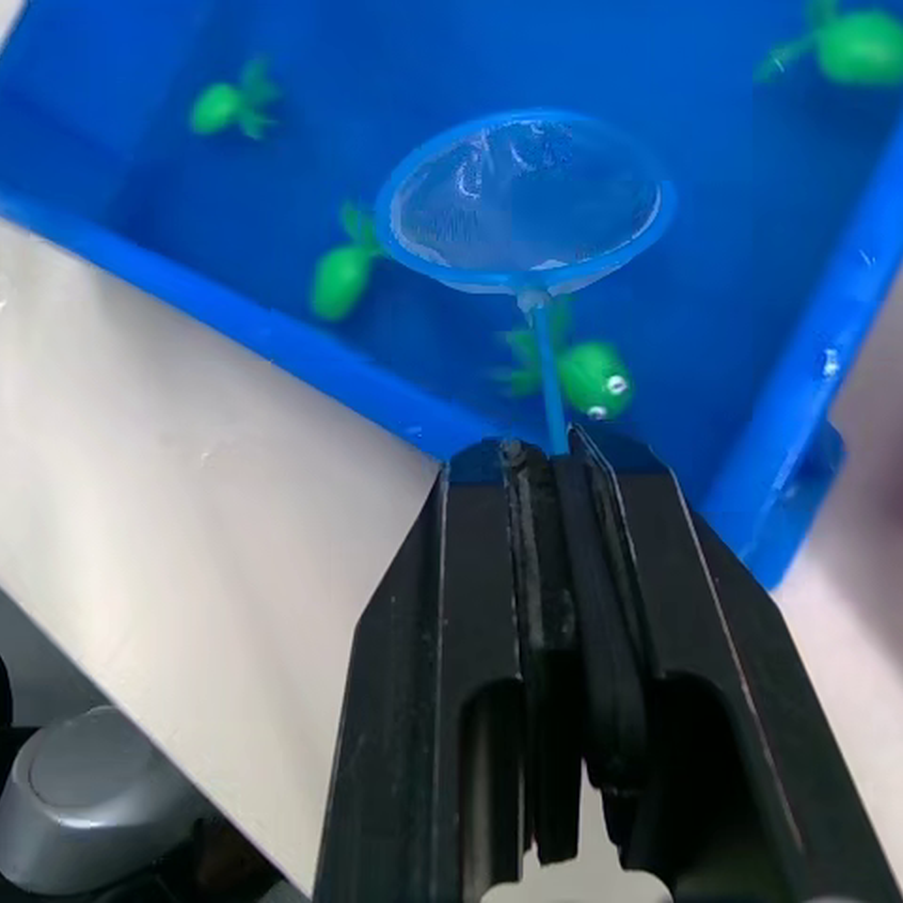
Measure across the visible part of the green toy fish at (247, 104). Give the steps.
True span: about 3.2 cm
Endpoints: (200, 133), (275, 88)
Span in pixels = sqrt((275 - 200)^2 + (133 - 88)^2) = 87 px
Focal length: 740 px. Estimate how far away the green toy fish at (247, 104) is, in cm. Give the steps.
Distance from the camera = focal length * true span / span in pixels = 740 * 3.2 / 87 = 27.2 cm
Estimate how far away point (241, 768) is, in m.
0.242
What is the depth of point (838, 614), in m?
0.186
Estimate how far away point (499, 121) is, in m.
0.193
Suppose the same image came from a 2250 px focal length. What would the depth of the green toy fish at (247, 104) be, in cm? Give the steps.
Distance from the camera = focal length * true span / span in pixels = 2250 * 3.2 / 87 = 82.8 cm
